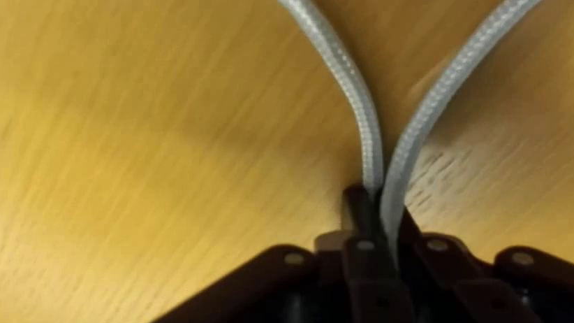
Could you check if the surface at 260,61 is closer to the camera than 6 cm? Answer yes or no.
no
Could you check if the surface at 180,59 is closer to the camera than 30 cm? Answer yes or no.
yes
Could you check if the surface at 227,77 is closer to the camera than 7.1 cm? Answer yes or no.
no
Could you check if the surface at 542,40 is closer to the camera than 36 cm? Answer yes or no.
yes
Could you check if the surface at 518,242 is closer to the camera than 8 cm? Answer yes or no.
no
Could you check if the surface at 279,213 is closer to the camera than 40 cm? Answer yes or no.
yes
